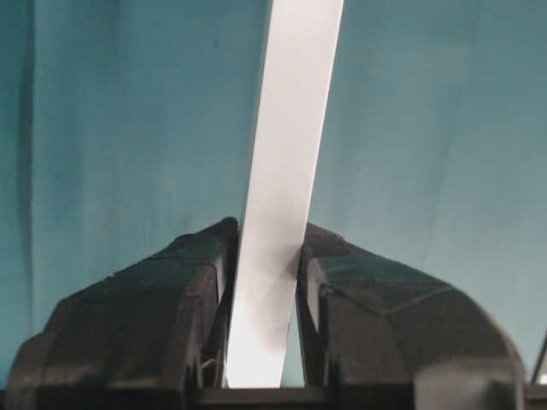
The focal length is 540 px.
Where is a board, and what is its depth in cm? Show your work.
Location: (286, 171)
Endpoints: (248, 188), (311, 197)
Size in pixels = √((311 - 248)² + (197 - 188)²) = 64 px
True size ≈ 1.4 cm
Depth = focal length · true size / size in pixels = 540 · 1.4 / 64 = 11.8 cm
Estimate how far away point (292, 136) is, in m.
0.120
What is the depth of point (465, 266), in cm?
45.8
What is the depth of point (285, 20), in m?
0.112
